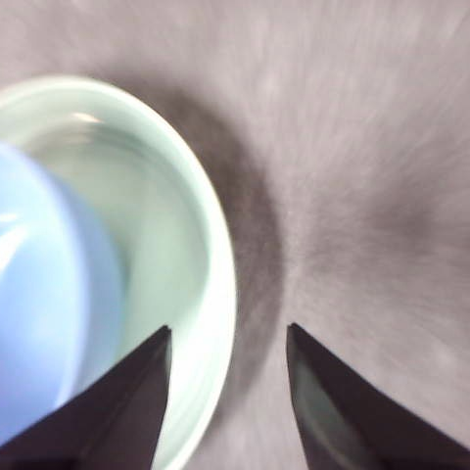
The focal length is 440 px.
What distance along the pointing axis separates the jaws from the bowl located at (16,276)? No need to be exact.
98 mm
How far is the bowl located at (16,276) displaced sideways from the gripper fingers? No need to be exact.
left 108 mm
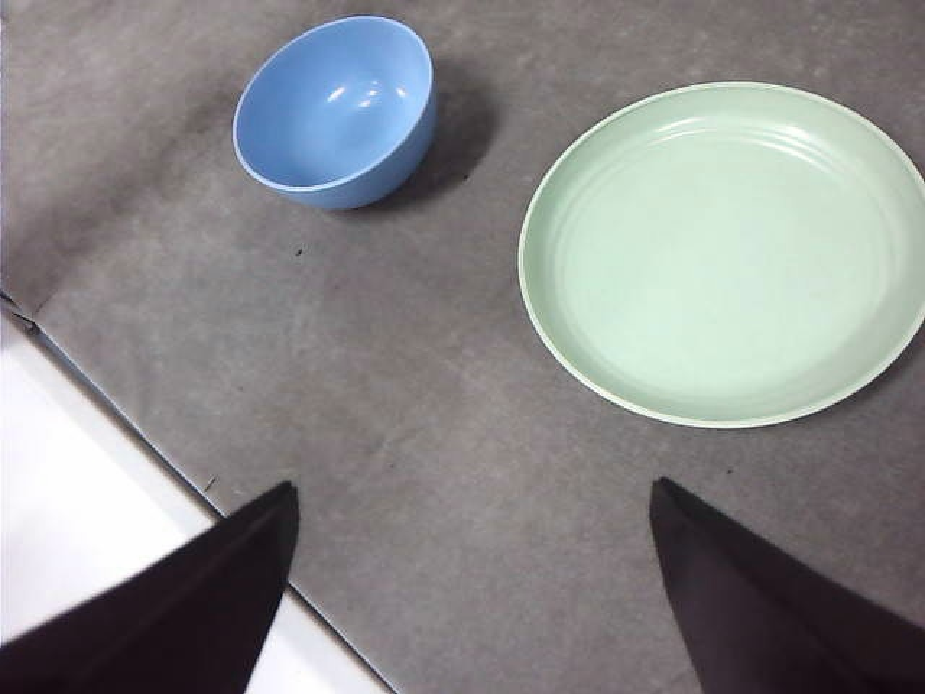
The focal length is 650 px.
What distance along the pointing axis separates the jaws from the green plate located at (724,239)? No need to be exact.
248 mm
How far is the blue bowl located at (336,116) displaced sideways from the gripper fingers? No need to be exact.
left 99 mm
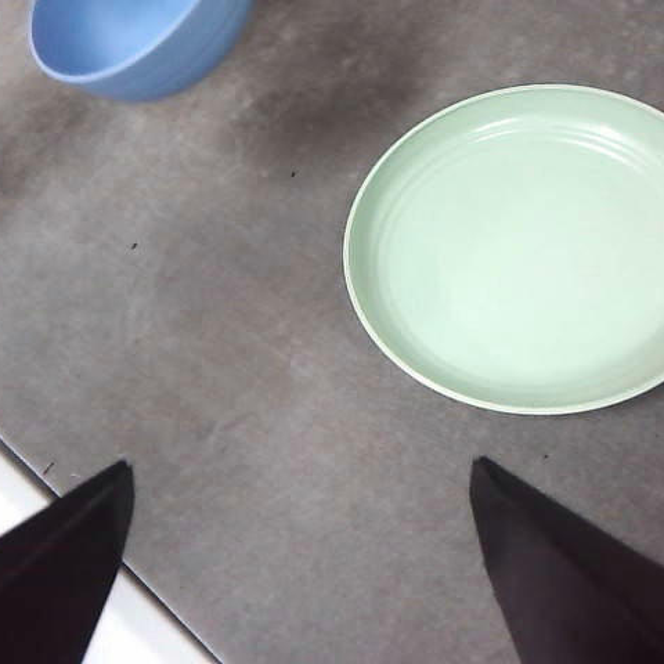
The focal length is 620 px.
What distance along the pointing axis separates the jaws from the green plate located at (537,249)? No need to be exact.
241 mm
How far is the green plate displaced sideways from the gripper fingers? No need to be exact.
right 133 mm
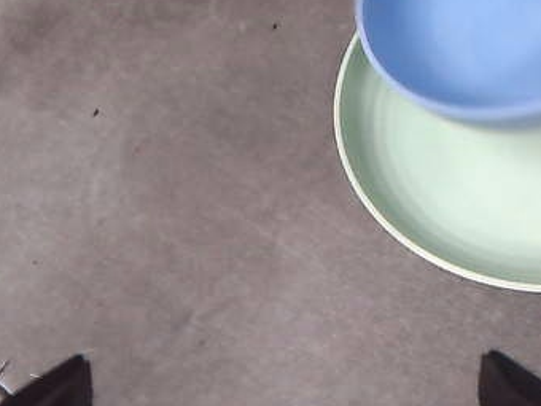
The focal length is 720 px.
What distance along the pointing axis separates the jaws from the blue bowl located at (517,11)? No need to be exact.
230 mm
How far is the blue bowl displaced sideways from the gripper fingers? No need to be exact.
right 105 mm
